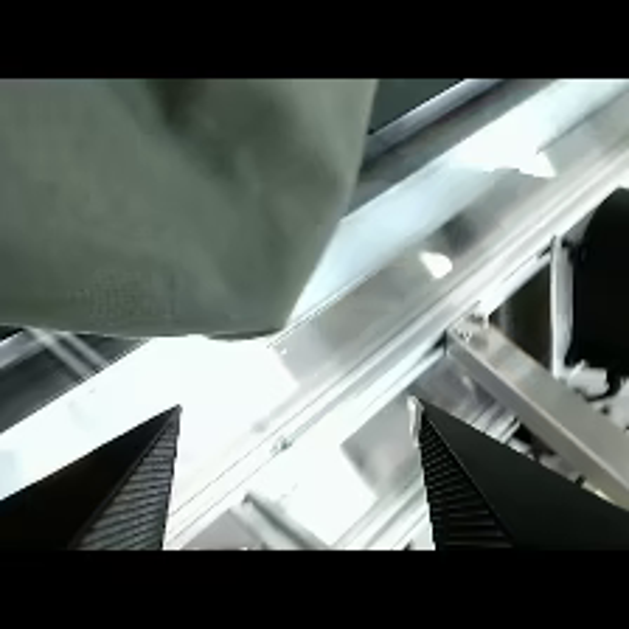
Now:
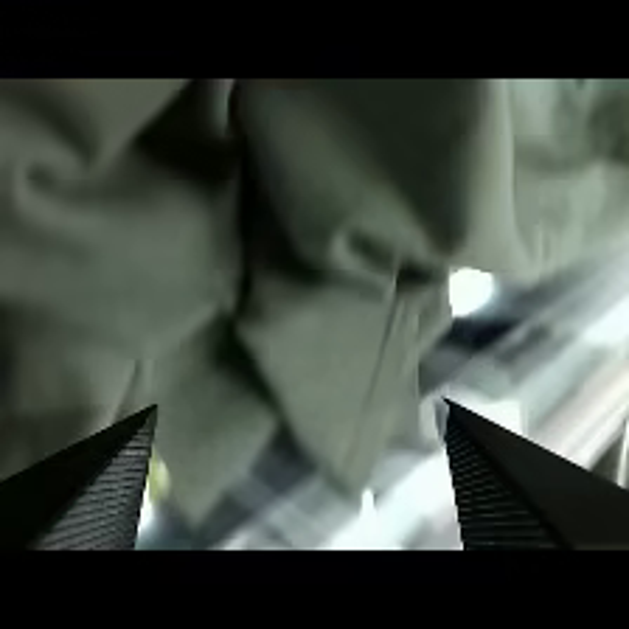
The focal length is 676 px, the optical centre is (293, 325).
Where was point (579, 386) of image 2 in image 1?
[474, 209]
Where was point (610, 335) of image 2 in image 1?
[514, 143]
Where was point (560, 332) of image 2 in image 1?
[429, 138]
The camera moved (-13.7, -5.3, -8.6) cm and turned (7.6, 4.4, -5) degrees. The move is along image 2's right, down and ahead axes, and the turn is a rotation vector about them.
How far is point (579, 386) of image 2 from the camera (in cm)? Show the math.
Same point in image 1: (474, 209)
Lens distortion: small
Without the rotation = (474, 209) rotated by (-7.6, -4.4, 5) degrees = (423, 314)
Shift in x = 423 - 579 = -156 px
Pixels from centre = 423 - 293 = 130 px
Depth = (focal length * move right - pixels from centre * move ahead) / shift = (676 * (-13.7) - 130 * (-8.6)) / (-156) = (-9261.2 - (-1118)) / (-156) = -8143.2 / (-156) = 52.2 cm
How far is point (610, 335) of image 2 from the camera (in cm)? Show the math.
Same point in image 1: (514, 143)
Lens distortion: small
Without the rotation = (514, 143) rotated by (-7.6, -4.4, 5) degrees = (464, 256)
Shift in x = 464 - 610 = -146 px
Pixels from centre = 464 - 293 = 171 px
Depth = (focal length * move right - pixels from centre * move ahead) / shift = (676 * (-13.7) - 171 * (-8.6)) / (-146) = (-9261.2 - (-1470.6)) / (-146) = -7790.6 / (-146) = 53.4 cm
